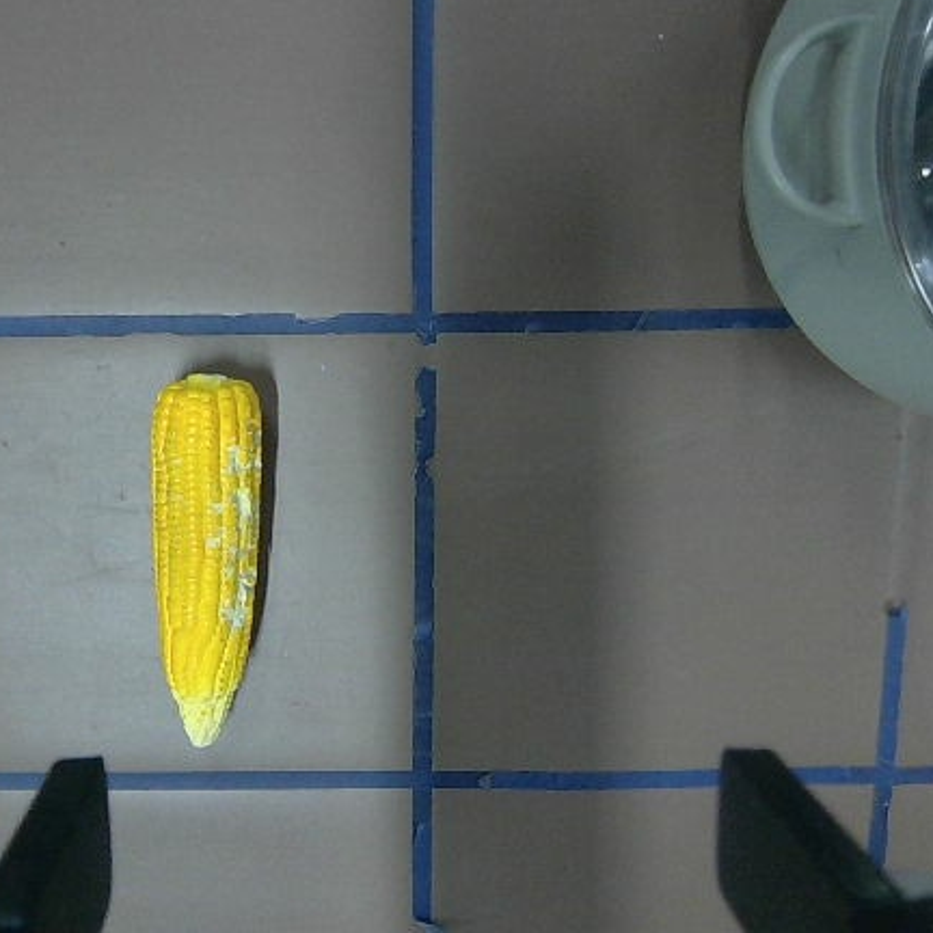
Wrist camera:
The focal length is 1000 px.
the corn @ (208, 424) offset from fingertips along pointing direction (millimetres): 292
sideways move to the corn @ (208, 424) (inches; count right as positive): -2.6
